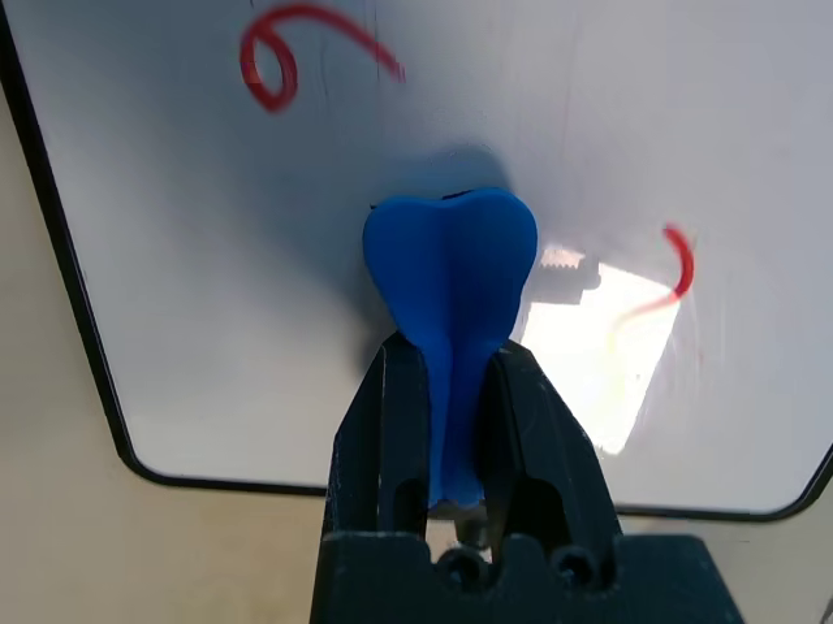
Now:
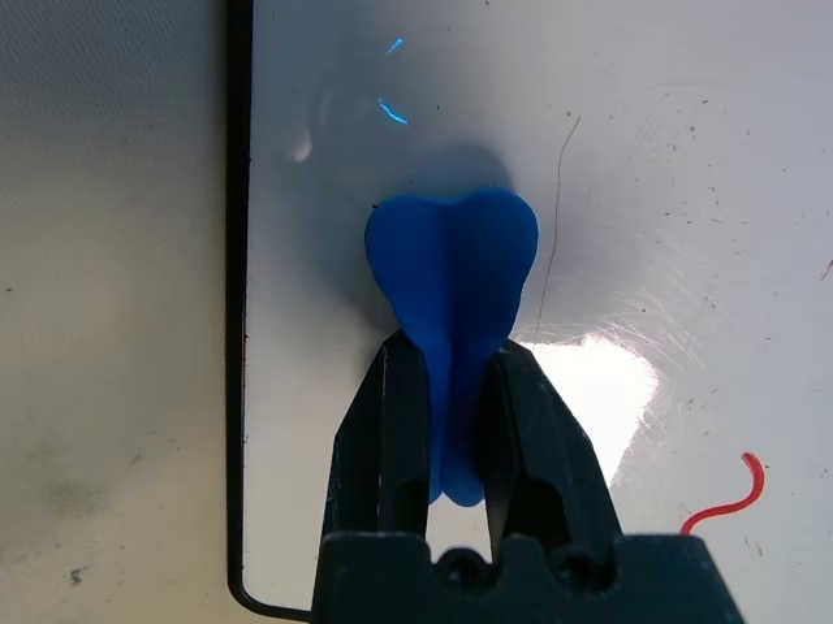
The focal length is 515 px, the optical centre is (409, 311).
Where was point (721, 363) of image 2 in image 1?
[615, 116]
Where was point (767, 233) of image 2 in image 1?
out of view
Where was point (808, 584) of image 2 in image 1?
[766, 398]
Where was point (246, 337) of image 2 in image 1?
[52, 152]
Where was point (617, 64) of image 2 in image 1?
out of view
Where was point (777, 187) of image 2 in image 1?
out of view
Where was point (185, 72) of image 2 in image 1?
out of view
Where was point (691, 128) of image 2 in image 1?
out of view
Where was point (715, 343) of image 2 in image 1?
[601, 89]
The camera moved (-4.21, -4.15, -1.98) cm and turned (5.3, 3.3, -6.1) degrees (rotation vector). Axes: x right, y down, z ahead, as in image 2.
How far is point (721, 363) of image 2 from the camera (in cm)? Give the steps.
Match in image 1: (615, 116)
Lens distortion: small
With the camera's turn undone = (615, 116) rotated by (-5.3, -3.3, 6.1) degrees = (592, 192)
Shift in y = 192 − 363 = -171 px
Pixels from centre = 192 − 311 = -119 px
Depth = (focal length × move down − pixels from centre × move ahead) ÷ shift = (515 × (-4.15) − (-119) × (-1.98)) ÷ (-171) = (-2137.25 − 235.62) ÷ (-171) = -2372.87 ÷ (-171) = 13.9 cm
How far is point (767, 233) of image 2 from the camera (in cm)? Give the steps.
Match in image 1: out of view, so can't triangulate
Depth by eye ≈ 12.4 cm
